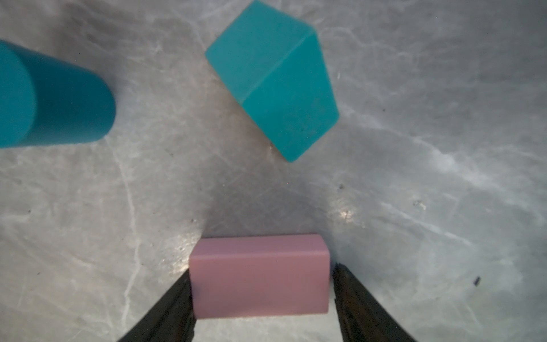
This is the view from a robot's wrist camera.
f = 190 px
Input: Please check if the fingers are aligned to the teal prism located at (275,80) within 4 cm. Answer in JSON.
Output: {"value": false}
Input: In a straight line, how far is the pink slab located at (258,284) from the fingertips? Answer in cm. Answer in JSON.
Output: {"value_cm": 1.3}
